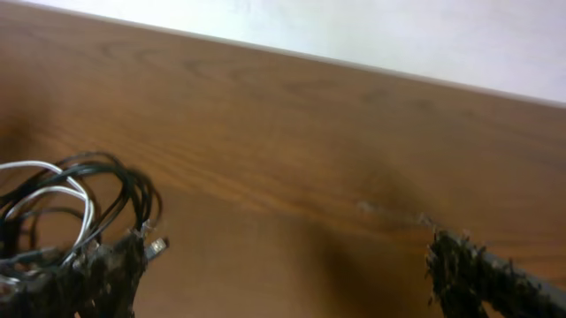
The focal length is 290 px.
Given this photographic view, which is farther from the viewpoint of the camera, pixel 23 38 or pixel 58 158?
pixel 23 38

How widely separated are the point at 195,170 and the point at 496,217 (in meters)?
0.389

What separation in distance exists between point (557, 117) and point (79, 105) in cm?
78.9

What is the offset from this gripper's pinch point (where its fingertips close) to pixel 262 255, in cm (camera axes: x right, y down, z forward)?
(-2.0, 7.4, 22.4)

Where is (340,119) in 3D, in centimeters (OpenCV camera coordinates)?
(9.5, -6.0, 45.7)

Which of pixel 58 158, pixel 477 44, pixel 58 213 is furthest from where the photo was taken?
pixel 477 44

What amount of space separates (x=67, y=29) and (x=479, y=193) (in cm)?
83.2

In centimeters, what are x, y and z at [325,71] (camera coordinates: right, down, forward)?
(8.4, -16.0, 53.7)

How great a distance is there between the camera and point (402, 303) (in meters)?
0.290

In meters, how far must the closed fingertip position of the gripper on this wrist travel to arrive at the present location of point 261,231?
0.248

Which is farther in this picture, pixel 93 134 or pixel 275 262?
pixel 93 134

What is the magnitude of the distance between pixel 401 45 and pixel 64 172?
55.5 cm

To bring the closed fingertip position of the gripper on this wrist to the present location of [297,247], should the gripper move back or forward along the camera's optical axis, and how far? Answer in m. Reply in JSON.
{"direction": "forward", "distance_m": 0.230}

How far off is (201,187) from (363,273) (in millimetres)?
220

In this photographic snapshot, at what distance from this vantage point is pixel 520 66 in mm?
472

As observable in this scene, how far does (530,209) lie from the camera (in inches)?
14.22

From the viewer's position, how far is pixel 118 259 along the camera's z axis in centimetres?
8.6

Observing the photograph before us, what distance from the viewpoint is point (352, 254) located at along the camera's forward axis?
12.62 inches

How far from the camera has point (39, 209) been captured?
34.7 centimetres

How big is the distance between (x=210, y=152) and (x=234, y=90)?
0.141 meters

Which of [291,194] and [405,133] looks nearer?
[291,194]

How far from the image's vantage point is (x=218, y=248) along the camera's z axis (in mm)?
323

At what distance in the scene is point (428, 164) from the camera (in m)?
0.404

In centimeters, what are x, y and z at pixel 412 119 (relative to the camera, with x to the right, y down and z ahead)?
(21.3, -6.1, 46.1)

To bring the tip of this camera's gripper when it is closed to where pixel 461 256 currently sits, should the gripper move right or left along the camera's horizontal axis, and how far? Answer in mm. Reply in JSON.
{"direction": "right", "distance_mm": 50}

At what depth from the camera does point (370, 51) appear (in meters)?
0.527

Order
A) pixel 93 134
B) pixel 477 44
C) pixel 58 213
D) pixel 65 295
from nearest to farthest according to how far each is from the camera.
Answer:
pixel 65 295 → pixel 58 213 → pixel 93 134 → pixel 477 44
